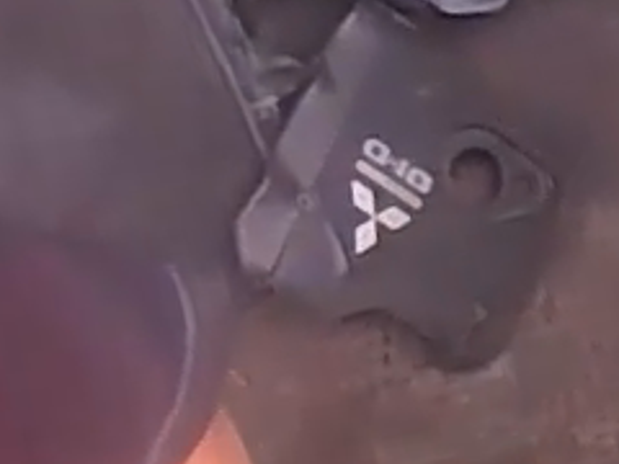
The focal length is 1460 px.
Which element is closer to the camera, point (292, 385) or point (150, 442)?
point (150, 442)

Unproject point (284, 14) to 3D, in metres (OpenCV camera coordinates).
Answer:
(-0.033, -0.297, 1.993)

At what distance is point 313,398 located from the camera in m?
1.787

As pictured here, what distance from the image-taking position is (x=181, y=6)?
1.554 m

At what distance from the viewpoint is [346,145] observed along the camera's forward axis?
1.740 metres

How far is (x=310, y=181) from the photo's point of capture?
1712 mm

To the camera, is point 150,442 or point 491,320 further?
point 491,320

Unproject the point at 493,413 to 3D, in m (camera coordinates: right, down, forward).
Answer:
(0.224, 0.221, 1.774)

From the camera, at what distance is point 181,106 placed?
5.250 feet

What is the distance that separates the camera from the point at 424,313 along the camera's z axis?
1.727 meters

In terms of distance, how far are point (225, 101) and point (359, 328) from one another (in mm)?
334

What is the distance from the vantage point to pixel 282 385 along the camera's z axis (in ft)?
5.869

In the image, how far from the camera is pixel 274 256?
1681mm

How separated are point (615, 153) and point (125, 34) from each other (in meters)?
0.681

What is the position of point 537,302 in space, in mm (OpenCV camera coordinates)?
(283, 88, 1806)

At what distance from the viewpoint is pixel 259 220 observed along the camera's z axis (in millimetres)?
1669

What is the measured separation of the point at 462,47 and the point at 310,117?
259mm

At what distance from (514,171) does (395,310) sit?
27.5cm

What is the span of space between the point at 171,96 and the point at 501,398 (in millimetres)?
550

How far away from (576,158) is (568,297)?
0.189 m
